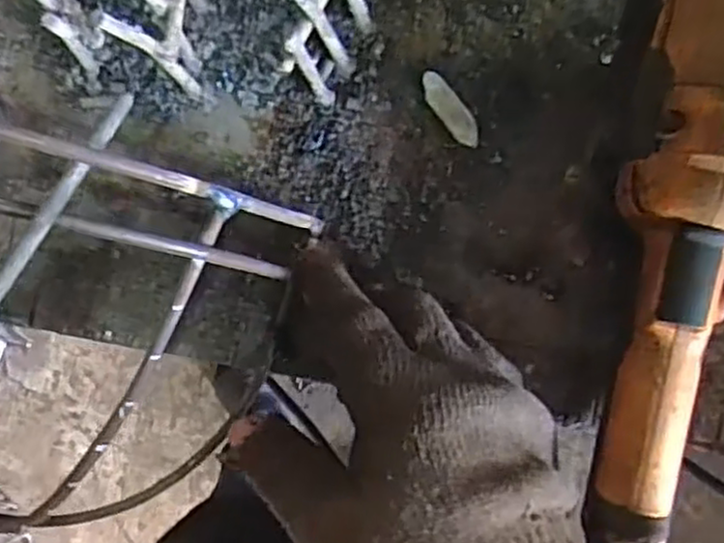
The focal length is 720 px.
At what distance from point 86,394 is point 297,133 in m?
1.06

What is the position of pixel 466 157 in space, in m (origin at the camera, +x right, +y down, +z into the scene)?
(0.046, -0.050, 0.323)

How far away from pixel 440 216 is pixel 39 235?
17.3 cm

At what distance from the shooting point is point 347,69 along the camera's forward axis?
0.32 meters

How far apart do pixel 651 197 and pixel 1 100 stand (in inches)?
11.25

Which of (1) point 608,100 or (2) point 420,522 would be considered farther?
(1) point 608,100

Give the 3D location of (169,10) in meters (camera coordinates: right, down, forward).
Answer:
(-0.076, -0.103, 0.281)

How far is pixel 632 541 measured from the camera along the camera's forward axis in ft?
0.89

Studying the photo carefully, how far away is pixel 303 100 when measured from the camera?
0.33 metres

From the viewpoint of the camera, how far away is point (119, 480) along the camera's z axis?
123.2 cm

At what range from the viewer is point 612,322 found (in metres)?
0.31

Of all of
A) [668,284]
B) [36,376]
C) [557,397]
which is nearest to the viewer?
[668,284]

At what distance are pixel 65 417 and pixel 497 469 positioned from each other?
1162mm

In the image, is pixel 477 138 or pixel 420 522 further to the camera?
pixel 477 138

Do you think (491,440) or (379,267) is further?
(379,267)

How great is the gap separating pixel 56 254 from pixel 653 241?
0.26m

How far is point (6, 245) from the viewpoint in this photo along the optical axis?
332 mm

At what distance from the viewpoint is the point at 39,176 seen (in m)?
0.33

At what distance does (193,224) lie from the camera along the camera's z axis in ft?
1.07

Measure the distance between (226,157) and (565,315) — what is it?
0.549 ft

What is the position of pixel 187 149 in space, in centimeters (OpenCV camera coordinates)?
(-8.1, -5.7, 33.2)

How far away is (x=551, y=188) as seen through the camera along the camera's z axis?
32.2 centimetres

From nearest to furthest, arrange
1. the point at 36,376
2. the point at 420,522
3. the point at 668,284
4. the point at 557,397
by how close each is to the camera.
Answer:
1. the point at 420,522
2. the point at 668,284
3. the point at 557,397
4. the point at 36,376
